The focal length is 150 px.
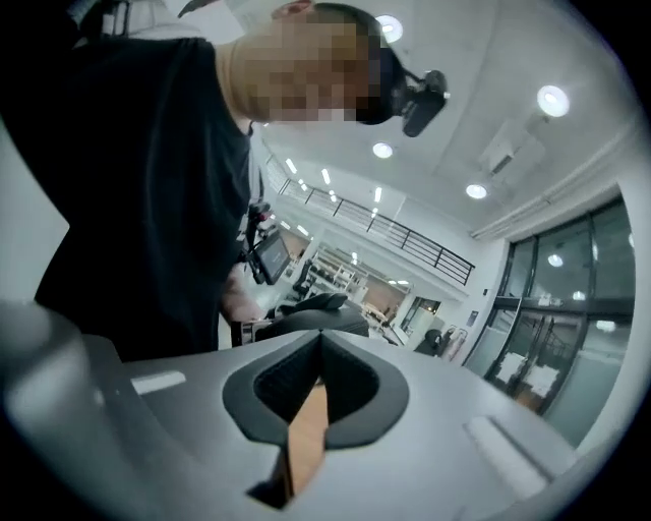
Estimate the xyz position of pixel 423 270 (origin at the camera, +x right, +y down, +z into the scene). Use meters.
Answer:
(2.904, 0.403, 3.921)

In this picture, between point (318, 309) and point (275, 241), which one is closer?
point (318, 309)

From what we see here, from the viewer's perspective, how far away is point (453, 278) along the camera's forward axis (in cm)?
359.3

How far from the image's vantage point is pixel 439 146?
252.6 centimetres

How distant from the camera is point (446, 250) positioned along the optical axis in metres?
3.797

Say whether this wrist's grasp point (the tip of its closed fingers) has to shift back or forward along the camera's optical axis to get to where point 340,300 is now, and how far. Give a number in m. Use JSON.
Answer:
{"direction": "forward", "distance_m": 0.066}

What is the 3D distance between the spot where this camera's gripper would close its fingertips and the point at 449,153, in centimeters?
449.7

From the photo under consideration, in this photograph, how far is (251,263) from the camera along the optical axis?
280 millimetres

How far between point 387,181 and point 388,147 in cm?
111.5

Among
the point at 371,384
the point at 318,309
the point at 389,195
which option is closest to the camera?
the point at 371,384

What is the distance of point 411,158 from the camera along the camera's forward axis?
3.192 meters

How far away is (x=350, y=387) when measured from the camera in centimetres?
7.1

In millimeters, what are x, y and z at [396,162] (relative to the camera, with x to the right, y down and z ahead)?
(1988, -2505, 3515)

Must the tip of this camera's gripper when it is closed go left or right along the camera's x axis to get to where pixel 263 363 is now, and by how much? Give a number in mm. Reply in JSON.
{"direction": "left", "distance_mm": 21}

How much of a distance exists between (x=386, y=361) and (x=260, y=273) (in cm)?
27.6

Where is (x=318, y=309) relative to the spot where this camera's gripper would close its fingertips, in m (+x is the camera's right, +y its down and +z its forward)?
(0.004, 0.006, 0.058)

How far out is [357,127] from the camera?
310.8 cm

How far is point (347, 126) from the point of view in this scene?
3.178 meters

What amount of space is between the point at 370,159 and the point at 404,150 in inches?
37.69

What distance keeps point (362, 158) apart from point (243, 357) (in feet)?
15.972

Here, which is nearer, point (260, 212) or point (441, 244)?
point (260, 212)

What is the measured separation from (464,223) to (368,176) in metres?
3.349

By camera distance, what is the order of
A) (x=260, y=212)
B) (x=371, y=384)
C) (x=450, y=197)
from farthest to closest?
(x=450, y=197)
(x=260, y=212)
(x=371, y=384)

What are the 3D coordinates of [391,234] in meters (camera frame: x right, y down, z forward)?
(2.122, -0.658, 4.459)

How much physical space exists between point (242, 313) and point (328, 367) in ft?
0.750

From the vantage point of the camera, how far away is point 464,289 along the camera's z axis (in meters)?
3.386

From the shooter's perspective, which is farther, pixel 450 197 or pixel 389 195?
pixel 389 195
